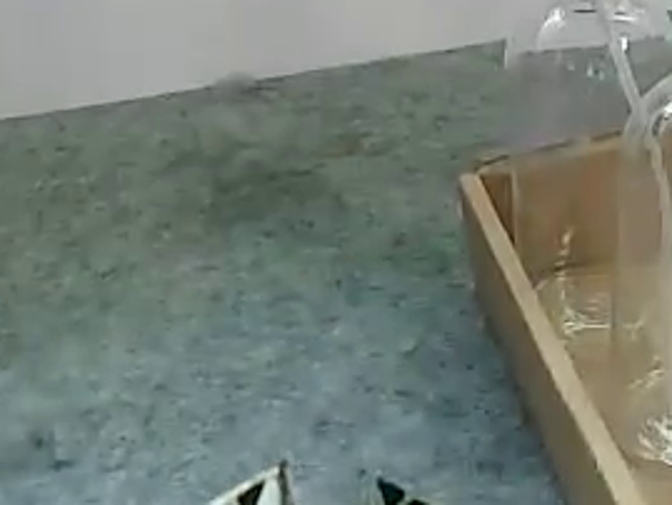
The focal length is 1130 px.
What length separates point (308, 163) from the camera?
1.342 ft

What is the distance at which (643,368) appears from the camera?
0.293m

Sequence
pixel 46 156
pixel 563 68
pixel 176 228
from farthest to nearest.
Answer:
pixel 46 156 > pixel 176 228 > pixel 563 68

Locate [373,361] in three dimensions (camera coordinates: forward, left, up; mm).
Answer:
(319, -11, -31)

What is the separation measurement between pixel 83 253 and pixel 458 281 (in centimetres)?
12.9

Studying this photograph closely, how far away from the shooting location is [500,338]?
0.307m

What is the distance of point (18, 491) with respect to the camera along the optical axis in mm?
296

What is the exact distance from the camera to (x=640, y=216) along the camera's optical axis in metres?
0.248

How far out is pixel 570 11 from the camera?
26.2 centimetres

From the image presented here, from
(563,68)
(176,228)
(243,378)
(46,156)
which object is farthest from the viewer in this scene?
(46,156)

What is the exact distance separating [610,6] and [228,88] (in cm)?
23.1

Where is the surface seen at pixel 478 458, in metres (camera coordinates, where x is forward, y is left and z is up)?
(0.284, -0.036, -0.052)

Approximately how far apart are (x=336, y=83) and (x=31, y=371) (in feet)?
0.597

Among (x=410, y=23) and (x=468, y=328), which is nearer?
(x=468, y=328)

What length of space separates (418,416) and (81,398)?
0.323 feet

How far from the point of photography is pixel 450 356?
0.316m

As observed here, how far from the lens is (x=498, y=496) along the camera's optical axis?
27.3 centimetres

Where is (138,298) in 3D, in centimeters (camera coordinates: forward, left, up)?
(35.8, 6.3, -1.5)

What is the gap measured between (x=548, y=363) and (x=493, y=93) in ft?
0.664

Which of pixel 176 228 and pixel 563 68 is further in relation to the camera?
pixel 176 228

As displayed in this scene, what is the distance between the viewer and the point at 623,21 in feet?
0.866

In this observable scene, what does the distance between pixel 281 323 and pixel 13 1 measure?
0.194 metres

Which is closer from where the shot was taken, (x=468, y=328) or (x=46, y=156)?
(x=468, y=328)
